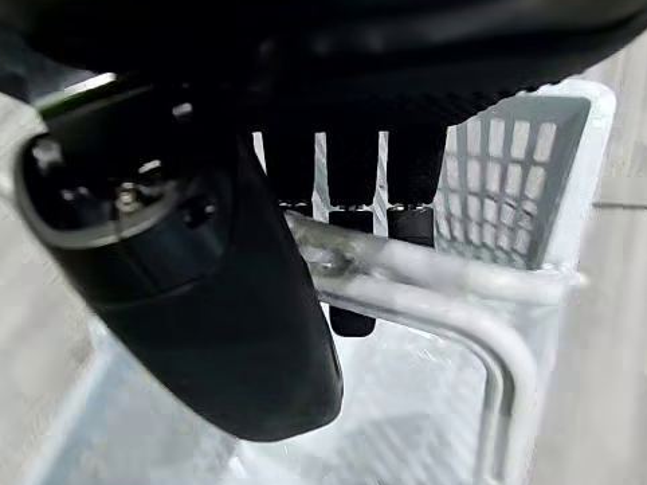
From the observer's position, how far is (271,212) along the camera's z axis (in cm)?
6.1

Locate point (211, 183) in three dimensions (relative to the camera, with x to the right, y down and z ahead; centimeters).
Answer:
(-1.4, -0.7, 5.1)

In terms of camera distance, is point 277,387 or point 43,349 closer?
point 277,387

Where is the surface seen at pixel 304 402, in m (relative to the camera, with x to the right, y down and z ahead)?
(-0.004, 0.030, 0.075)

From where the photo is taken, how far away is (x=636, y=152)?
86.6cm

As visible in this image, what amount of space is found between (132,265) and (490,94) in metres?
0.055

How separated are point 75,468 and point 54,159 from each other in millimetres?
285

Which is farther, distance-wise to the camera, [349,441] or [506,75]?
[349,441]

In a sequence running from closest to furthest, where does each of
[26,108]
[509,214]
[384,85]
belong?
[384,85], [509,214], [26,108]

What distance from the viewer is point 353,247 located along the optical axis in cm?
10.7

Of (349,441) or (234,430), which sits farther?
(349,441)

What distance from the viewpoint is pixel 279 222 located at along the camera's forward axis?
63mm

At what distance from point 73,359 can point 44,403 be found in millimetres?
71

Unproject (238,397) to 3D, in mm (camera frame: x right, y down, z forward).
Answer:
(-15, 26, 68)

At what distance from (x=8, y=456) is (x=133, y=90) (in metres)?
0.743

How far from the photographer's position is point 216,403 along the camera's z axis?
0.227ft

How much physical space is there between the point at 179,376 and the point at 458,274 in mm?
75

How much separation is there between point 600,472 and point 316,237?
27.46 inches

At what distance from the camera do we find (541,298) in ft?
0.426

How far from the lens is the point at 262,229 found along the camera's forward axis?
58mm

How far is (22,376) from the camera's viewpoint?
2.048ft

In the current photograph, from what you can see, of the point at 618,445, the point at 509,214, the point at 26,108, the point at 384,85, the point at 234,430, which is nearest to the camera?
the point at 384,85

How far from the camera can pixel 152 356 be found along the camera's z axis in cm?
6.0
